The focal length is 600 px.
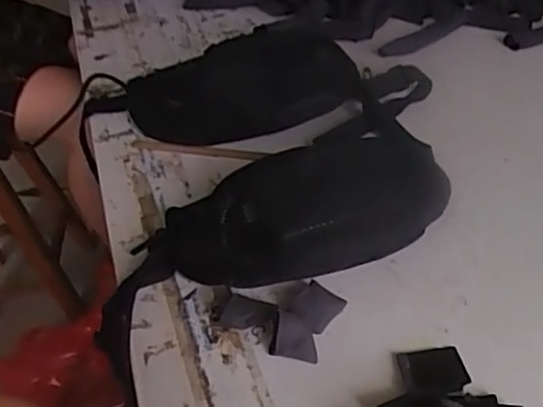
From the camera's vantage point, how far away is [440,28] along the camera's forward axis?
0.914 metres

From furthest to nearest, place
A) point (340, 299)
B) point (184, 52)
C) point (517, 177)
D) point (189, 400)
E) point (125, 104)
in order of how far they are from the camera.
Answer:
point (184, 52) > point (125, 104) > point (517, 177) > point (340, 299) > point (189, 400)

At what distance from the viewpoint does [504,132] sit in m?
0.677

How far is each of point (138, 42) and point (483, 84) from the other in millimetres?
544

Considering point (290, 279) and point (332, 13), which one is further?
point (332, 13)

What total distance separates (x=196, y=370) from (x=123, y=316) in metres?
0.093

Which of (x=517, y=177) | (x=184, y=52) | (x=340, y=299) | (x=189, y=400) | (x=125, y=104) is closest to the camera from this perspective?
(x=189, y=400)

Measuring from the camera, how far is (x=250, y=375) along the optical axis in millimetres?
482

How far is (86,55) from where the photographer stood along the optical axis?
98.8 centimetres

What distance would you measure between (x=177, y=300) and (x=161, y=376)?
80 mm

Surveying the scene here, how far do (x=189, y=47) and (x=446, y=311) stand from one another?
66.2cm

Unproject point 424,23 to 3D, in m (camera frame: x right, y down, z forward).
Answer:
(0.244, -0.287, 0.961)

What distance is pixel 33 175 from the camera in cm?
166.7

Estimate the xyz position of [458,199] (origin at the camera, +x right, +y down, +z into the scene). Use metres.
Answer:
(0.194, -0.004, 0.608)

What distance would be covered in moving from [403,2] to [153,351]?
72.2cm

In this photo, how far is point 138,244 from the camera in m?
0.628

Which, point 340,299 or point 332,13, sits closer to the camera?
point 340,299

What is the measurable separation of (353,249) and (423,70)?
0.356 meters

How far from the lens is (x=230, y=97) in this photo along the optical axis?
772 millimetres

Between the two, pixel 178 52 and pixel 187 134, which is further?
pixel 178 52

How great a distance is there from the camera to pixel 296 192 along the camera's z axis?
56.4 centimetres

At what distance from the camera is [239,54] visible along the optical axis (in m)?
0.846

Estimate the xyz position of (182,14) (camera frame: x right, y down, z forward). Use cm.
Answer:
(-14.3, -31.3, 106.9)
